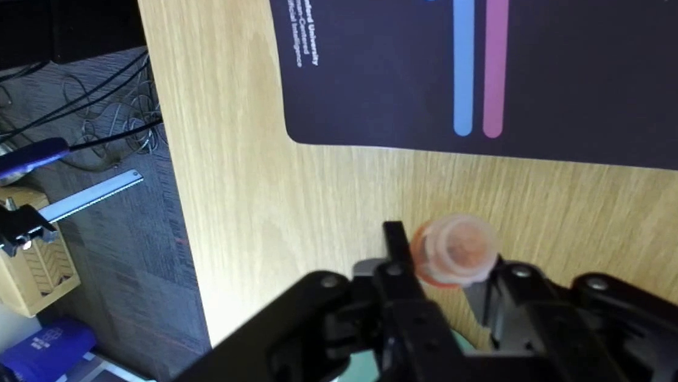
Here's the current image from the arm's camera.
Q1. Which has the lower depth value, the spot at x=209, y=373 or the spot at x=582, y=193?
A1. the spot at x=209, y=373

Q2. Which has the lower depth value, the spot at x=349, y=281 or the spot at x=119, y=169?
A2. the spot at x=349, y=281

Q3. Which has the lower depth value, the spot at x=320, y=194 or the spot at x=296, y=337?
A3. the spot at x=296, y=337

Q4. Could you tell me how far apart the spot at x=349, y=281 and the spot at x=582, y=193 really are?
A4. 14 cm

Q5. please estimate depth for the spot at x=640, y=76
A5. 17 cm

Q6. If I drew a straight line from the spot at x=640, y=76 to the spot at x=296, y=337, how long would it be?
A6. 17 cm

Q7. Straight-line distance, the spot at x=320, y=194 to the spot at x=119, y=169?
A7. 154 cm

